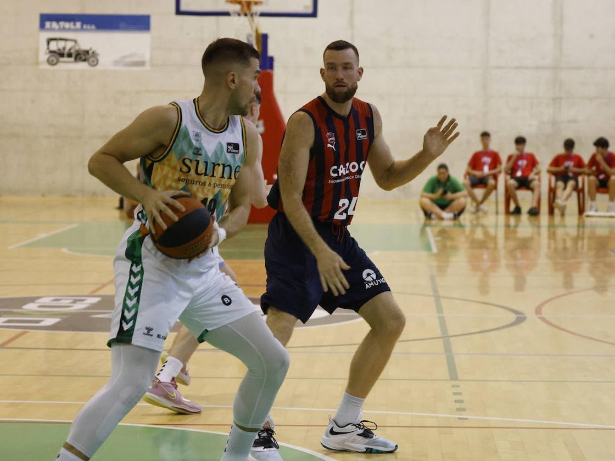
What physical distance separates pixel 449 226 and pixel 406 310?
314 inches

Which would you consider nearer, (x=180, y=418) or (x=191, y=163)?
(x=191, y=163)

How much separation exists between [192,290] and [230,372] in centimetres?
256

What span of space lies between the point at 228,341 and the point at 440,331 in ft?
13.0

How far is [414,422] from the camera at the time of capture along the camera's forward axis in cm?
484

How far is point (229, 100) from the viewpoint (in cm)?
359

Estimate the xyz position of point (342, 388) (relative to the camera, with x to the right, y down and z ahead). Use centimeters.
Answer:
(21, 96, 554)

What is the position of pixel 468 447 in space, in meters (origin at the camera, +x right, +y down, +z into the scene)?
(0.77, 1.04, 4.38)

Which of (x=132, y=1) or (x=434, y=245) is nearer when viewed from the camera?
(x=434, y=245)

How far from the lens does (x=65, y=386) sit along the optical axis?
554 cm

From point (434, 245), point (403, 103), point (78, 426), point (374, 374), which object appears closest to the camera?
point (78, 426)

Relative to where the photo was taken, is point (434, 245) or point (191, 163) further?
point (434, 245)

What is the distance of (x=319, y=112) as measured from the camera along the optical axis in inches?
174

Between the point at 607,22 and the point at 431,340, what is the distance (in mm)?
17067

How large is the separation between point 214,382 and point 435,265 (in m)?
5.88

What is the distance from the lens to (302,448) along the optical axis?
4.41 metres

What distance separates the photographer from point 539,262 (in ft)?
37.4

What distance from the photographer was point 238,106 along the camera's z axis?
141 inches

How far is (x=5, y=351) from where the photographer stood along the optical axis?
6429 mm

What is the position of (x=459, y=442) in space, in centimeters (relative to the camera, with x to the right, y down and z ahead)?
(74, 104, 447)

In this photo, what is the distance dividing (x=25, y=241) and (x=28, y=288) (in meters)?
4.54

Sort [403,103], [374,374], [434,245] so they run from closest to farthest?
[374,374] < [434,245] < [403,103]

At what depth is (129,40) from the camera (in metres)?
22.4
